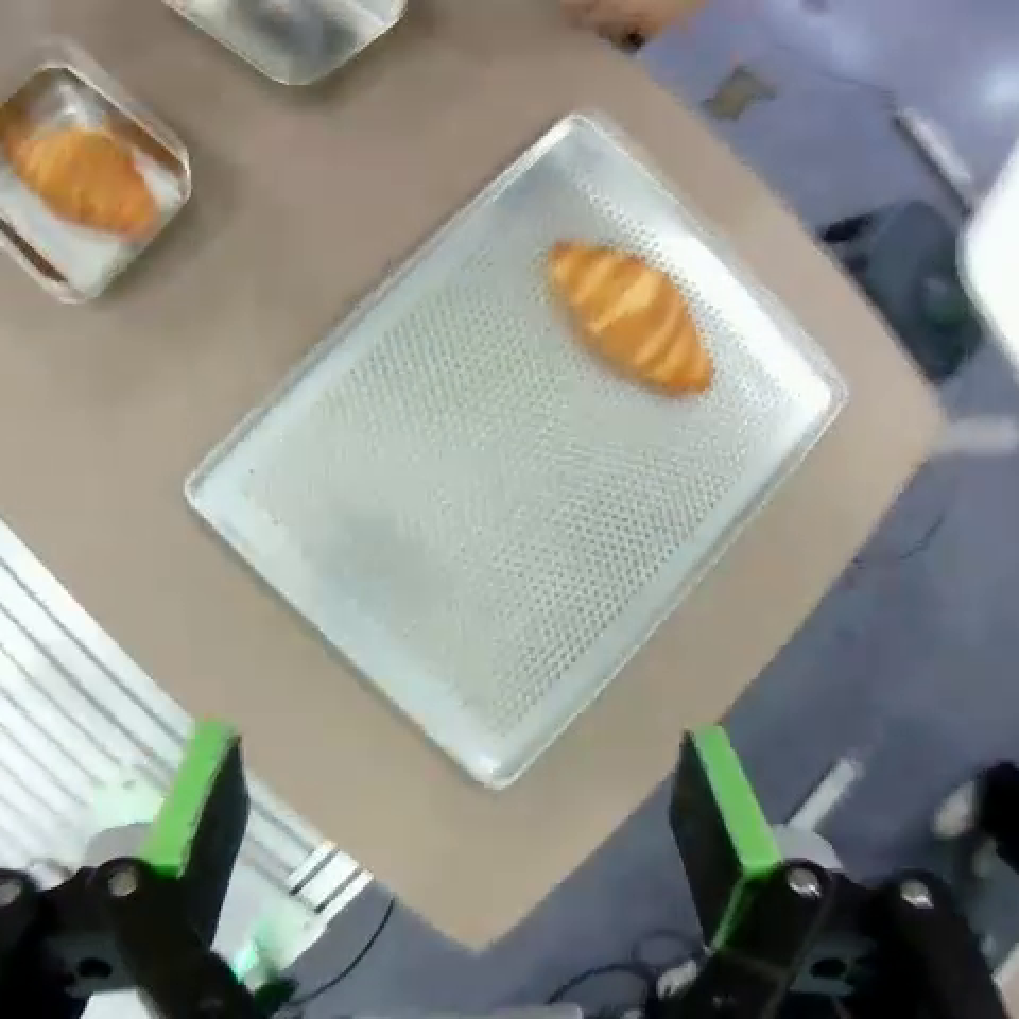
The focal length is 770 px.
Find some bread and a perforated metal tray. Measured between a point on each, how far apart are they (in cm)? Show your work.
Bread: pixel (635, 319), depth ≈ 49.5 cm
Perforated metal tray: pixel (485, 510), depth ≈ 53.0 cm
Difference in the image plane ≈ 16.2 cm
Depth difference = 53.0 - 49.5 = 3.5 cm
Total distance = sqrt(difference in the image plane^2 + depth difference^2) = sqrt(16.2^2 + 3.5^2) = 16.6 cm
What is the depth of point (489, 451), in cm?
53.0
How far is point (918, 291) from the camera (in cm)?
107.7
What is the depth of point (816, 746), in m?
1.54
